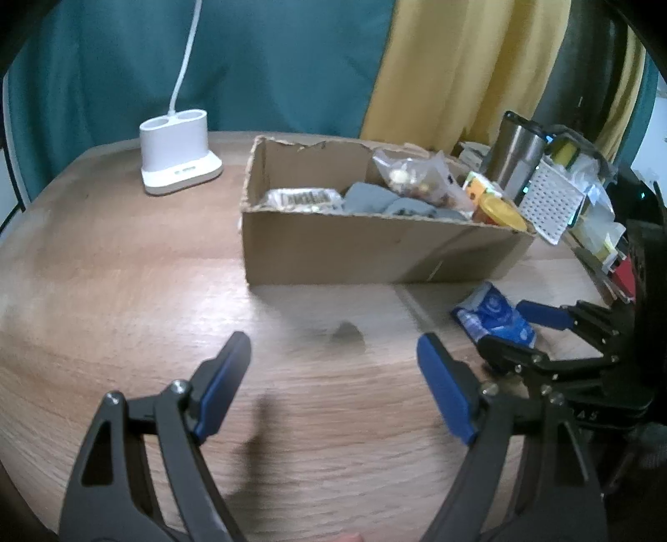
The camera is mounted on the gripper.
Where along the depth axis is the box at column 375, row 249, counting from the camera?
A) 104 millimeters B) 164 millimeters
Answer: B
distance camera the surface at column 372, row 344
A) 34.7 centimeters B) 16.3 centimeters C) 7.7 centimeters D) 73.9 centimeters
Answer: B
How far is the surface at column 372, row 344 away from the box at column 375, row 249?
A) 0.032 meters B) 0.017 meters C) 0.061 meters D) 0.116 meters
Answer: C
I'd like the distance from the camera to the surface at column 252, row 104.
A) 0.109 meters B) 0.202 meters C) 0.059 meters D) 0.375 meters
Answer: D
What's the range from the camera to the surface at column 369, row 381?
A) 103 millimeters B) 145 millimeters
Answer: B
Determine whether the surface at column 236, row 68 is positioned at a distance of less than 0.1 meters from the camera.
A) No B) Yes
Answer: A
